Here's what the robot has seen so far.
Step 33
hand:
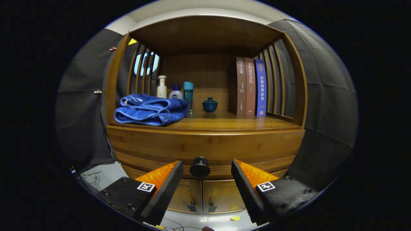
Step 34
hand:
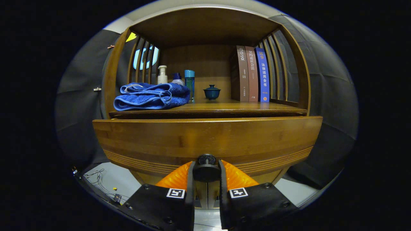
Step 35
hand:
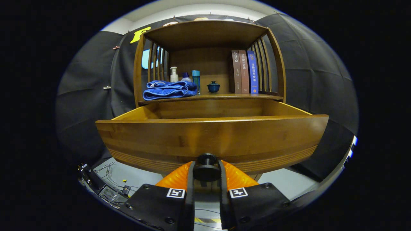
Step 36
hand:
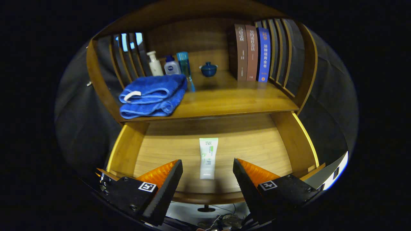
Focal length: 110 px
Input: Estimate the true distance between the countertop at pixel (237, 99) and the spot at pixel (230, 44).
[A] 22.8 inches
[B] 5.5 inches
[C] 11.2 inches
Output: [C]
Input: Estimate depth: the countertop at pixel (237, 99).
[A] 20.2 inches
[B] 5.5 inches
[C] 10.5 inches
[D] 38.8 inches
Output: [C]
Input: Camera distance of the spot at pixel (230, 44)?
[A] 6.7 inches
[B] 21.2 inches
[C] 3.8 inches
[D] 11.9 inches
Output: [D]
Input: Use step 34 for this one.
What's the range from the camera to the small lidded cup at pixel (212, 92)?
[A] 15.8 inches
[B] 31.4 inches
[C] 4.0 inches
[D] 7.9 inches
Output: [A]
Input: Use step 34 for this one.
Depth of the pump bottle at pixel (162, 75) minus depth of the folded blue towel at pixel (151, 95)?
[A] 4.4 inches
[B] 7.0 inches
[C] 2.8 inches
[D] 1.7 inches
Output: [B]
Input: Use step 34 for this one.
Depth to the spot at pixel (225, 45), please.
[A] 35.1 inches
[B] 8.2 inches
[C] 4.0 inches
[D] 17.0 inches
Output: [D]
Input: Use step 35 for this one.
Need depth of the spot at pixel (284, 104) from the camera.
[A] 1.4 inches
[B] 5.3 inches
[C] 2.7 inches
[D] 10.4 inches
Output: [D]
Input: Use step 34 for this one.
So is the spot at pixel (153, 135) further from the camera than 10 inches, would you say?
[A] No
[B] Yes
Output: [A]
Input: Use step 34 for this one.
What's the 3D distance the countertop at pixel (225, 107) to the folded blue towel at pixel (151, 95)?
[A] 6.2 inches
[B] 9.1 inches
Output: [A]
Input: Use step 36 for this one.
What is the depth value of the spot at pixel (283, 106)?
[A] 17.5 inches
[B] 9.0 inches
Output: [B]
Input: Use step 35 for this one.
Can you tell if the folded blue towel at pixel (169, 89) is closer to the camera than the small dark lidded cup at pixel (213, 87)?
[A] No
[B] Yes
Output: [B]
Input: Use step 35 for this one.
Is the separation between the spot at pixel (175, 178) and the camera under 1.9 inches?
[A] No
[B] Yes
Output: [A]
